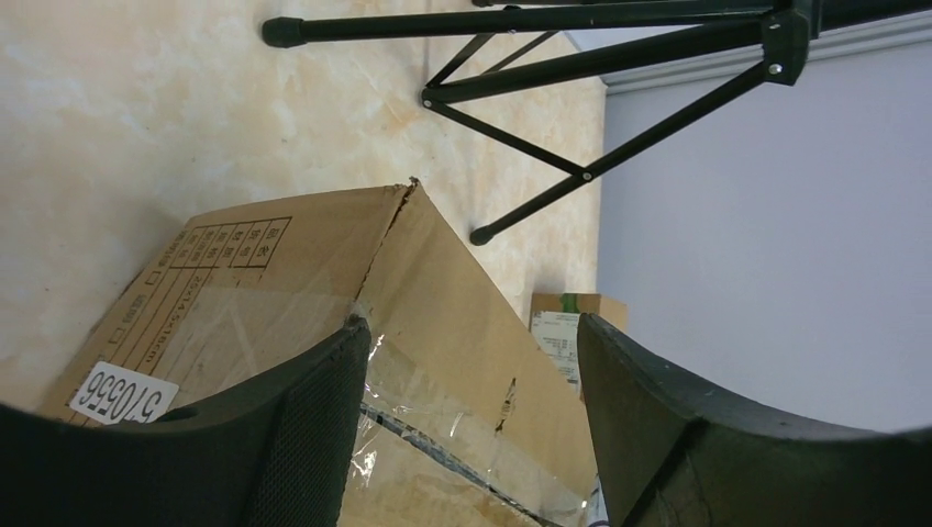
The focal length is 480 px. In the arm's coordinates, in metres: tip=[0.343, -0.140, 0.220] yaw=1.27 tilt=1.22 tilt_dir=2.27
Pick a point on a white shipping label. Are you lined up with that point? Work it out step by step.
White shipping label: pixel (121, 395)
Going straight down, the gripper lands at: (409, 321)
Gap right in the picture ≈ -0.045 m
Gap up in the picture ≈ -0.033 m
Picture right, in the arm's axes = (cos(yaw), sin(yaw)) = (cos(1.27), sin(1.27)) = (0.296, 0.955)
Picture up, in the arm's axes = (-sin(yaw), cos(yaw)) = (-0.955, 0.296)
Move = gap right * picture right + gap up * picture up = -0.045 * (0.296, 0.955) + (-0.033) * (-0.955, 0.296) = (0.018, -0.053) m
Goal = tip + move = (0.343, -0.140) + (0.018, -0.053) = (0.361, -0.193) m
Length of the move = sqrt(0.018^2 + (-0.053)^2) = 0.056 m
Lined up (within 0.02 m)? 0.056 >= 0.02, so no
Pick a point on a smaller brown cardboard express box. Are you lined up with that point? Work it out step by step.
Smaller brown cardboard express box: pixel (283, 264)
Going straight down, the gripper lands at: (409, 321)
Gap right in the picture ≈ -0.017 m
Gap up in the picture ≈ 0.020 m
Picture right, in the arm's axes = (cos(yaw), sin(yaw)) = (cos(1.27), sin(1.27)) = (0.296, 0.955)
Picture up, in the arm's axes = (-sin(yaw), cos(yaw)) = (-0.955, 0.296)
Move = gap right * picture right + gap up * picture up = -0.017 * (0.296, 0.955) + 0.020 * (-0.955, 0.296) = (-0.024, -0.010) m
Goal = tip + move = (0.343, -0.140) + (-0.024, -0.010) = (0.319, -0.150) m
Length of the move = sqrt((-0.024)^2 + (-0.010)^2) = 0.026 m
Lined up (within 0.02 m)? 0.026 >= 0.02, so no
